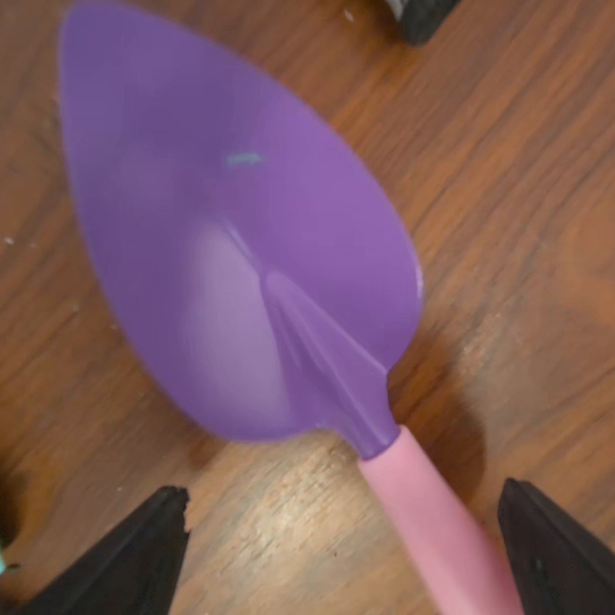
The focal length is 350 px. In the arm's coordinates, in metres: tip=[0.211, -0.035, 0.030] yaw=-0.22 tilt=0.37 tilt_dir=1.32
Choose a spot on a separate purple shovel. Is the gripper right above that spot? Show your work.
Separate purple shovel: pixel (241, 254)
Going straight down, the gripper lands at: (346, 475)
Error right in the image ≈ -0.031 m
Error up in the image ≈ 0.064 m
Image right, in the arm's axes = (cos(yaw), sin(yaw)) = (cos(-0.22), sin(-0.22)) = (0.976, -0.218)
Image up, in the arm's axes = (-sin(yaw), cos(yaw)) = (0.218, 0.976)
Move = error right × image right + error up × image up = -0.031 × (0.976, -0.218) + 0.064 × (0.218, 0.976) = (-0.016, 0.069) m
Goal = tip + move = (0.211, -0.035) + (-0.016, 0.069) = (0.195, 0.034) m
Length of the move = √((-0.016)² + 0.069²) = 0.071 m
Lined up (within 0.02 m)? 0.071 ≥ 0.02, so no
